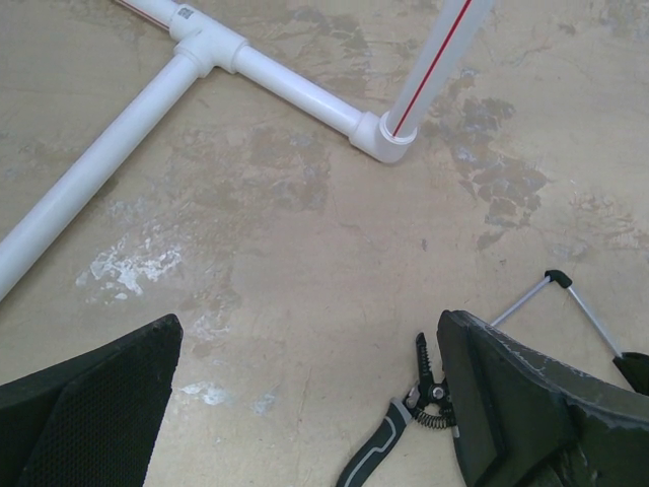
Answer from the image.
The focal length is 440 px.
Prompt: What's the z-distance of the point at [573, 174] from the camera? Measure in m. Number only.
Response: 0.443

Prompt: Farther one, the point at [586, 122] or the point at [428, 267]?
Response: point at [586, 122]

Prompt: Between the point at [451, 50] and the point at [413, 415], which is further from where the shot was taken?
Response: point at [413, 415]

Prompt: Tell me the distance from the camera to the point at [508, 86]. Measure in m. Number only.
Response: 0.465

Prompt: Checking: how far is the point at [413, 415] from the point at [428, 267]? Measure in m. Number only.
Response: 0.126

